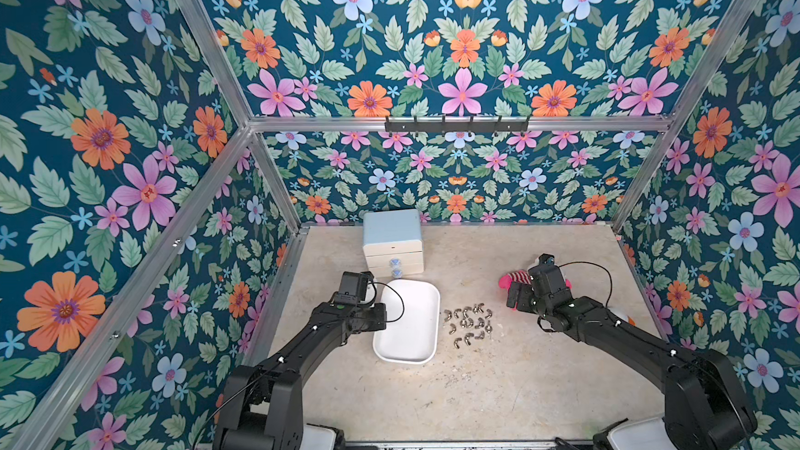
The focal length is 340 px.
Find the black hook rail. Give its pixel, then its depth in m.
(415, 126), 0.939 m
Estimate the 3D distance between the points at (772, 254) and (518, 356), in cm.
58.9
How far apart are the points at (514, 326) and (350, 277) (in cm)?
50.8
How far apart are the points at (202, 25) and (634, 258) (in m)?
1.389
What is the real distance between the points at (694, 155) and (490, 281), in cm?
64.9
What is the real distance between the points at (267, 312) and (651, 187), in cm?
129.0
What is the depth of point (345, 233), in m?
1.210
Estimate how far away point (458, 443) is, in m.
0.787
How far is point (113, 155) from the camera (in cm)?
58.6
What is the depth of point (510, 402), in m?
0.840
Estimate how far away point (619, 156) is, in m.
1.051
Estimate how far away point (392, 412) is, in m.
0.827
